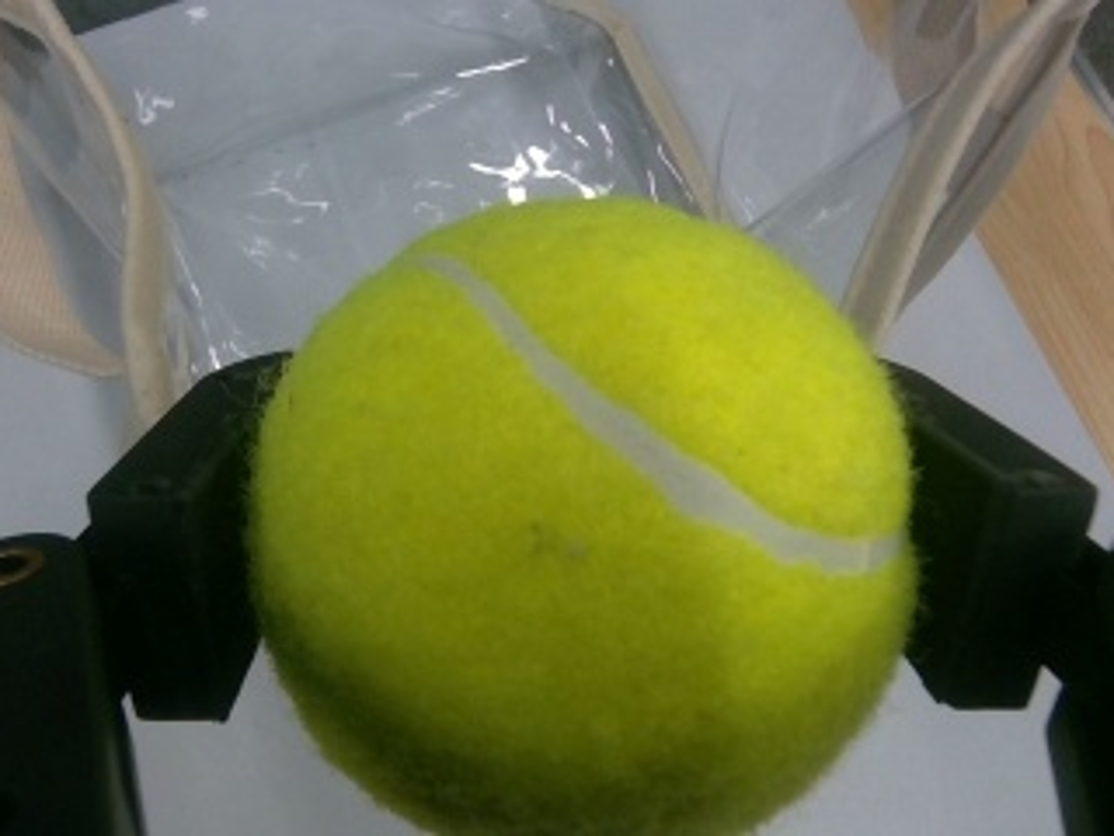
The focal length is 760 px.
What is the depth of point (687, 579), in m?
0.061
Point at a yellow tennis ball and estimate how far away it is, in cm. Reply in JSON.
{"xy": [583, 524], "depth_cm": 6.2}
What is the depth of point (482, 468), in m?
0.064
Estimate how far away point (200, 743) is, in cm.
30.1
